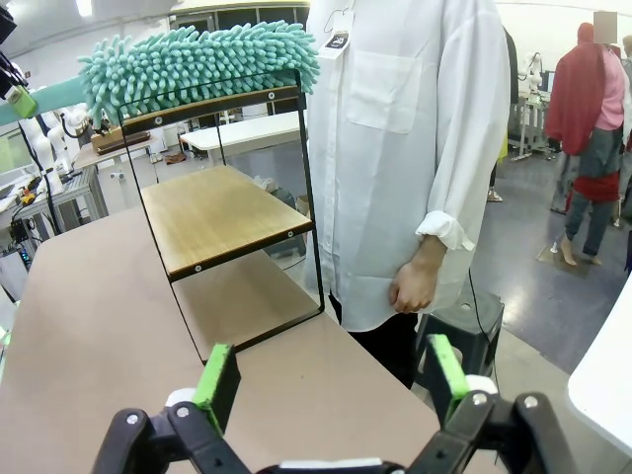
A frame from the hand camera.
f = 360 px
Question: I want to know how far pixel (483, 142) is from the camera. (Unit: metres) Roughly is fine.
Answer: 0.5m.

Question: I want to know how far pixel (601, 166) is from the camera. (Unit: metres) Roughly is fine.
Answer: 1.5m.

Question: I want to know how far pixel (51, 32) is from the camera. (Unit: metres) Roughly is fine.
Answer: 3.6m.

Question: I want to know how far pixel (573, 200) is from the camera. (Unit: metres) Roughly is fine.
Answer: 1.8m.

